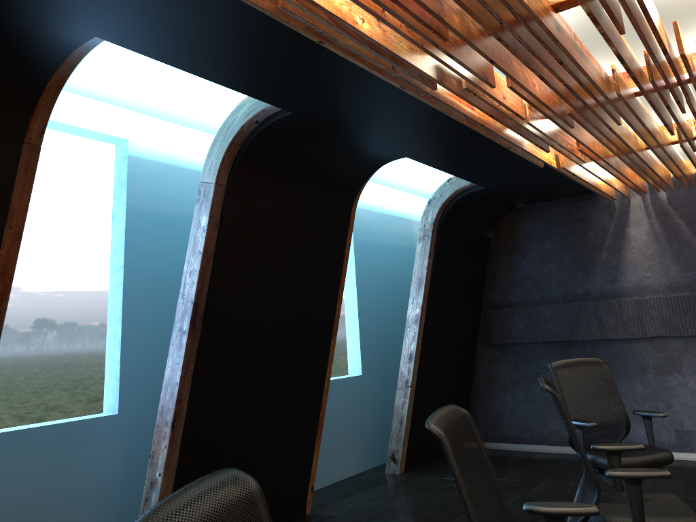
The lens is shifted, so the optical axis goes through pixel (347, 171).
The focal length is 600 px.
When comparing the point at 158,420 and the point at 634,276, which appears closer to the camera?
the point at 158,420

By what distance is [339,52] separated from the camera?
9.91 ft

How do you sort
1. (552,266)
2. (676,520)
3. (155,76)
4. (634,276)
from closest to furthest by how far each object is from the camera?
(676,520) < (155,76) < (634,276) < (552,266)

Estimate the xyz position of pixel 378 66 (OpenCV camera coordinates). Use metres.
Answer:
(0.17, -0.57, 3.22)

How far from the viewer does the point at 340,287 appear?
5.57 meters

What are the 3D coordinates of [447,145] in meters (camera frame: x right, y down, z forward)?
(0.85, -0.22, 5.08)

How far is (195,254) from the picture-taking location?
4294 mm

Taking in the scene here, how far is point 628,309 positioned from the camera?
7033mm

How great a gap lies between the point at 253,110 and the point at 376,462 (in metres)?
4.96

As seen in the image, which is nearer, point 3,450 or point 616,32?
point 616,32

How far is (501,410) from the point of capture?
7708mm

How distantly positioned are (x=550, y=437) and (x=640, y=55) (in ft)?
16.0

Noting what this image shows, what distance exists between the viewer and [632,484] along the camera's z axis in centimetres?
289

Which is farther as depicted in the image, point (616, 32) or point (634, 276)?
point (634, 276)

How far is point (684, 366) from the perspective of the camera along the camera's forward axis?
21.7 feet

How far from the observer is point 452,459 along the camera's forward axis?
206 centimetres

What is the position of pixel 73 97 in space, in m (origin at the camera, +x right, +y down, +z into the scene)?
(-2.23, -0.60, 4.84)

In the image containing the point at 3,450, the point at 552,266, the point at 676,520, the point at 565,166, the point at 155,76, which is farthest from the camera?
the point at 552,266

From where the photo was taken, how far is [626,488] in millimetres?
2899

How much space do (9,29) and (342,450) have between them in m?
5.59

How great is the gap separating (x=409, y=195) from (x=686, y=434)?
4.54m

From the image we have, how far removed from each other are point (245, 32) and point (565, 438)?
6.55m

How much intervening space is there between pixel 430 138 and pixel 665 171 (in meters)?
3.40
